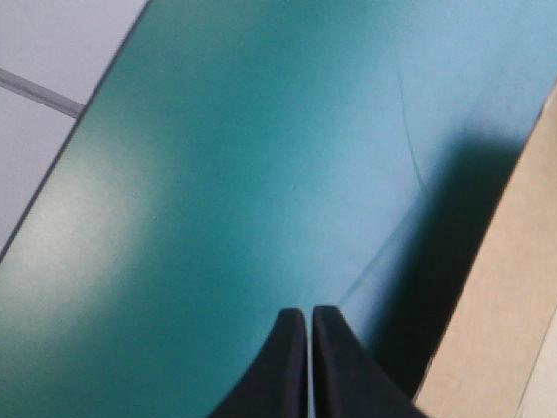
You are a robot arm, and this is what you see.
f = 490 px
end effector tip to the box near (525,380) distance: 0.223 m
